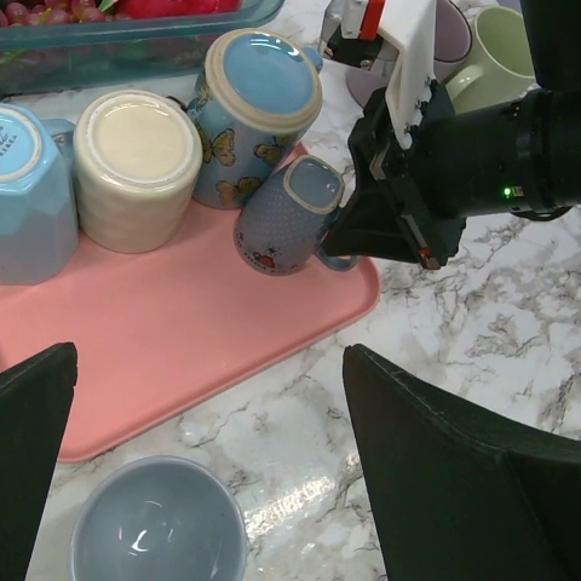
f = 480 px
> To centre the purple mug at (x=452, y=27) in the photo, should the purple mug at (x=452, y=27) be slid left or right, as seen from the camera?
left
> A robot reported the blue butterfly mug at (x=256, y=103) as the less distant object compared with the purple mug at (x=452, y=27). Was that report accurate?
yes
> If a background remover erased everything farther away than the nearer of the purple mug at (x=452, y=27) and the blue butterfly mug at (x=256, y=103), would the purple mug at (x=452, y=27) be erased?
yes
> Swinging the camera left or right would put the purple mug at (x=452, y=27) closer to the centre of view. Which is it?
right
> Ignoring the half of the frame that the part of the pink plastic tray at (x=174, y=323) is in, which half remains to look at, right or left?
right
